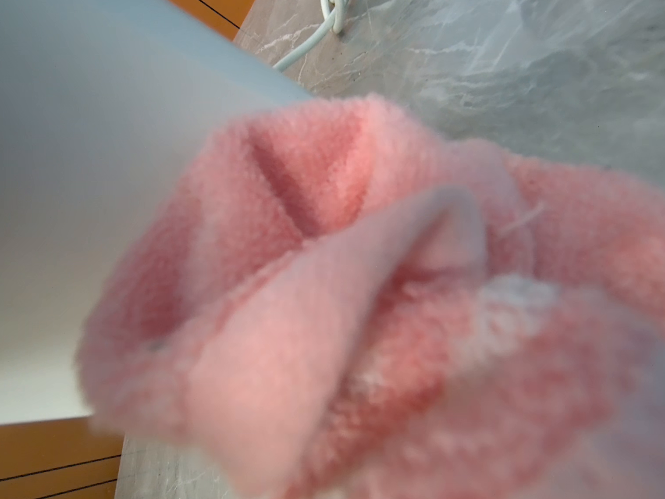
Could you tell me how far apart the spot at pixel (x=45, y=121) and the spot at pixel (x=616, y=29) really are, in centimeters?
17.5 cm

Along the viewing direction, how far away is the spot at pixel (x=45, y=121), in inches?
2.6 in

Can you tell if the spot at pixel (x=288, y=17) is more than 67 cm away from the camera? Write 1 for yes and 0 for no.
0

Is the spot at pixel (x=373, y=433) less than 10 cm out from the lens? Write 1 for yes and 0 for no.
1

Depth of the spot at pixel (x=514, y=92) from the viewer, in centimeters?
12.5 cm

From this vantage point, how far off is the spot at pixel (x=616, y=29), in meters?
0.100 m

